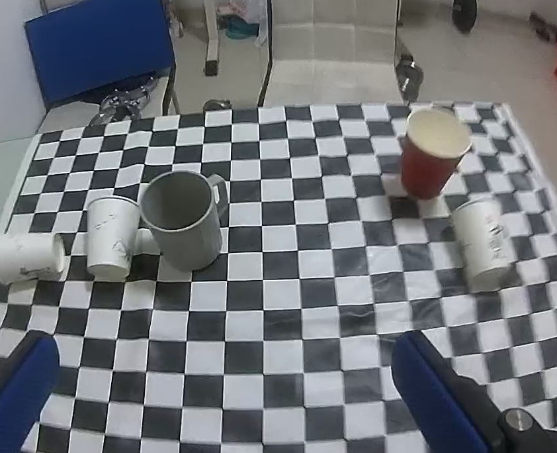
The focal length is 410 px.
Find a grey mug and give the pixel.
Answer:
[184, 219]

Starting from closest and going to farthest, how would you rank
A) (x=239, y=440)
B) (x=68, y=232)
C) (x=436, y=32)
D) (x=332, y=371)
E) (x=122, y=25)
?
(x=239, y=440)
(x=332, y=371)
(x=68, y=232)
(x=122, y=25)
(x=436, y=32)

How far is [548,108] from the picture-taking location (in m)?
1.86

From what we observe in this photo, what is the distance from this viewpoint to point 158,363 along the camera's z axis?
0.47 m

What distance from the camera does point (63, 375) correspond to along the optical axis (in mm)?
457

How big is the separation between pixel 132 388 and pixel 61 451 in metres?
0.13

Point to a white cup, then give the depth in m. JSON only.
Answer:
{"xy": [25, 255], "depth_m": 0.495}

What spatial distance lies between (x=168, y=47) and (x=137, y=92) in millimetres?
186

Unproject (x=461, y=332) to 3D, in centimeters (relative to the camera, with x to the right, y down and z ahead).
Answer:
(24.6, 14.0, 49.1)

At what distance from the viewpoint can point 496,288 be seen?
522mm

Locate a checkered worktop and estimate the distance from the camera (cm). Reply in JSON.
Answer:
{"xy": [220, 361], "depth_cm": 47.7}

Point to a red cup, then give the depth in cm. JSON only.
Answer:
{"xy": [433, 153], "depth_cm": 50.8}

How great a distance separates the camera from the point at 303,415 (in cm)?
44.2

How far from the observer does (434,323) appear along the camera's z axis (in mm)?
499

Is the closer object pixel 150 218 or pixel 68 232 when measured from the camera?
pixel 150 218

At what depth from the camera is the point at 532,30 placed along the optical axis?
7.587 ft

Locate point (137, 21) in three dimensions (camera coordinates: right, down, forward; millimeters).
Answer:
(-440, -666, 1141)

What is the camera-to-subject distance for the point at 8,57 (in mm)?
965

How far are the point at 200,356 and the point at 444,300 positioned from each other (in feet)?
1.08

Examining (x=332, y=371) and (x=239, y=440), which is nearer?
(x=239, y=440)

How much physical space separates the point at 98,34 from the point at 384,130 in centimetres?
99.3
